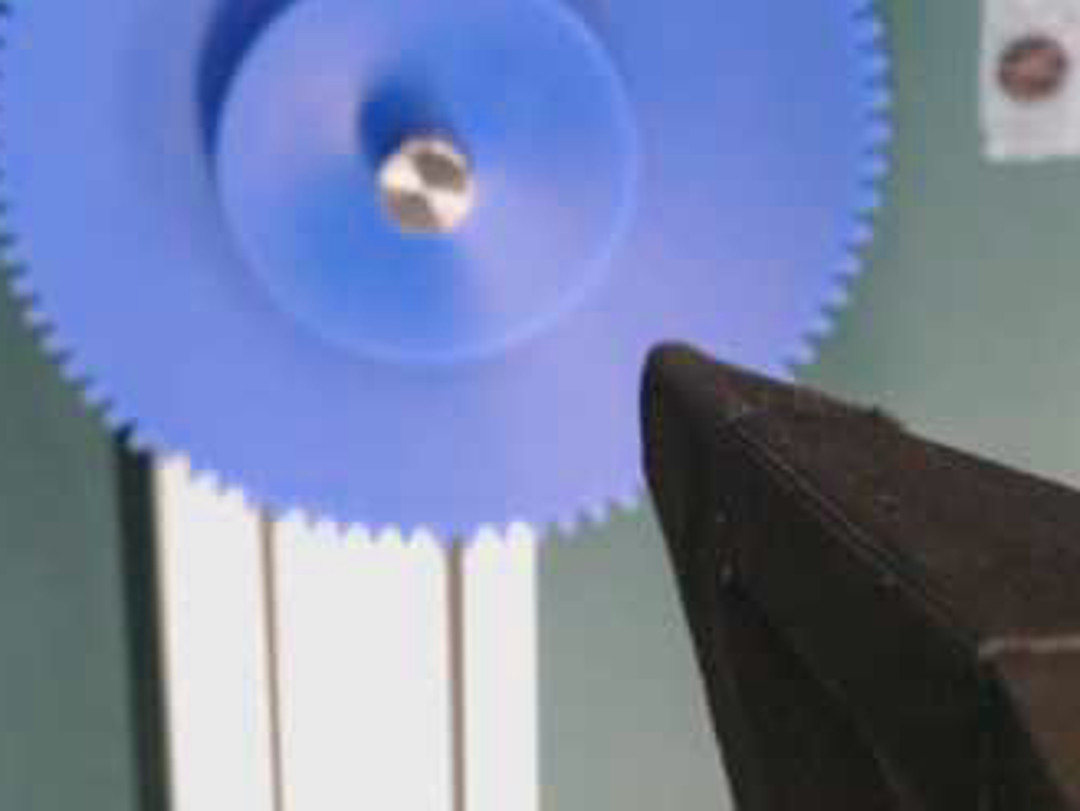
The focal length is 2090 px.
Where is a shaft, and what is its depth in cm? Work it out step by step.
Pixel: (425, 188)
Edges: (426, 132), (426, 231)
Span in the image = 231 - 132 = 99 px
True span ≈ 1.3 cm
Depth = focal length × true span / span in the image = 2090 × 1.3 / 99 = 27.4 cm
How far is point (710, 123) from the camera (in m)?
0.28
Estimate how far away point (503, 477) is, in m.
0.30
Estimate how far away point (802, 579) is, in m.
0.12
